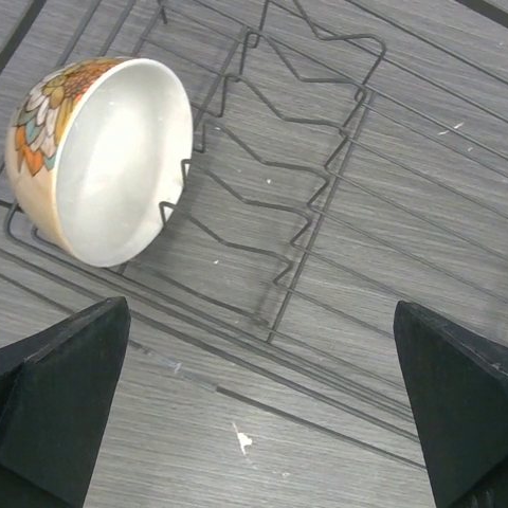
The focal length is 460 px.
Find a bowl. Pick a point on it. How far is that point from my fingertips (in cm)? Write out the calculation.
Where the fingertips would meet: pixel (257, 311), depth ≈ 14.9 cm
Bowl: pixel (101, 124), depth ≈ 24.3 cm
Ahead = object depth - fingertip depth = 24.3 - 14.9 = 9.4 cm
Right of the fingertips ≈ -8.6 cm
Down from the fingertips ≈ -8.8 cm
Distance = √(ahead² + right² + down²) = √(9.4² + (-8.6)² + (-8.8)²) = 15.5 cm
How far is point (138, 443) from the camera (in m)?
0.309
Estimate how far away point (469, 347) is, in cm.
9.8
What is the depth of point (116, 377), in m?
0.139
